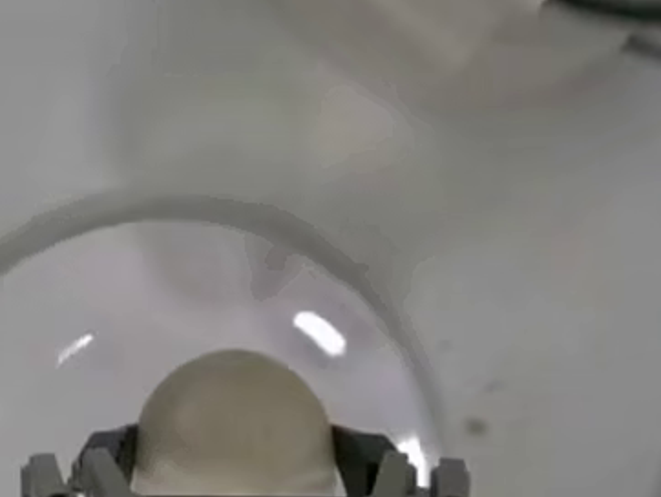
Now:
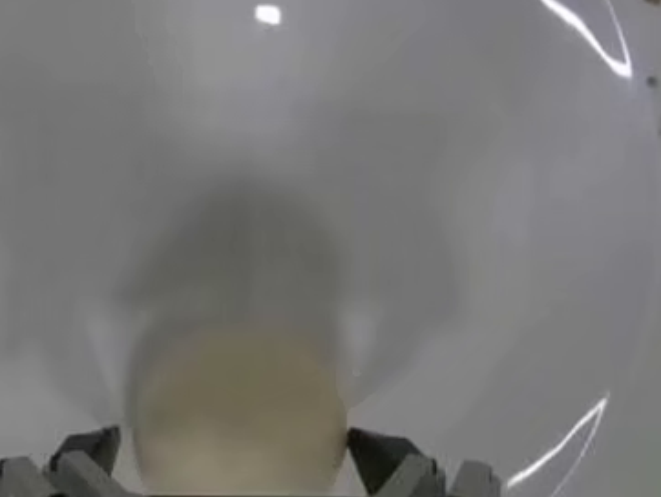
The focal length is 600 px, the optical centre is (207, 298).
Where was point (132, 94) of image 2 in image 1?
[111, 390]
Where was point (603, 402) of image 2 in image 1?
out of view
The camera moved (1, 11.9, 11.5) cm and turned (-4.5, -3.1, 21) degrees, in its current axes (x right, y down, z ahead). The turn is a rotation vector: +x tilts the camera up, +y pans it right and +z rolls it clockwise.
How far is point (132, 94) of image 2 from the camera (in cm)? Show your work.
In image 1: (111, 390)
Lens distortion: small
Without the rotation = (111, 390) rotated by (4.5, 3.1, -21) degrees = (174, 365)
Disparity in y = 365 - 94 = 271 px
Pixels from centre = 365 - 298 = 67 px
Depth = (focal length * move down - pixels from centre * move ahead) / disparity = (600 * 11.9 - 67 * 11.5) / 271 = (7140 - 770.5) / 271 = 6369.5 / 271 = 23.5 cm
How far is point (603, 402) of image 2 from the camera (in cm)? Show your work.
In image 1: out of view, so can't triangulate
Estimated depth: about 27.1 cm
